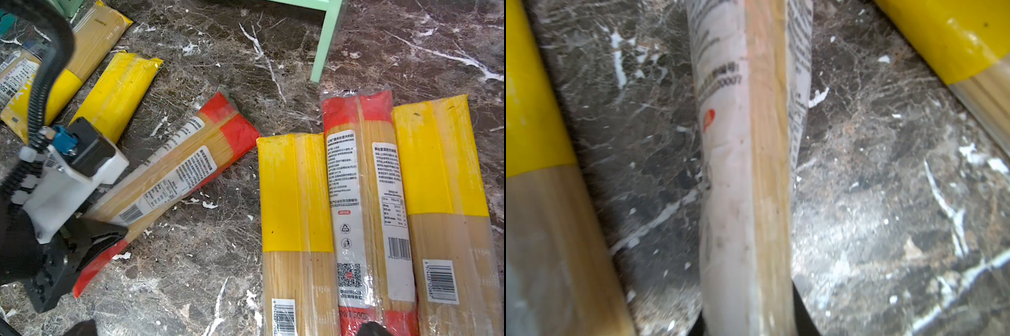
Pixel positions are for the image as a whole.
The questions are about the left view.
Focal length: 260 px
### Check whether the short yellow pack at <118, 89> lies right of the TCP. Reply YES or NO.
NO

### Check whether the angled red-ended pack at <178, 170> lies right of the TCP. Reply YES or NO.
NO

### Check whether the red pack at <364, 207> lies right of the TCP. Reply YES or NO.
YES

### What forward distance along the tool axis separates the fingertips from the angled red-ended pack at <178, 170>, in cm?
22.8 centimetres

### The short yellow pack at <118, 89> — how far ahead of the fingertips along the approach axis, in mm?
367 millimetres

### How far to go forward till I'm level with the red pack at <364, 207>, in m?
0.188 metres

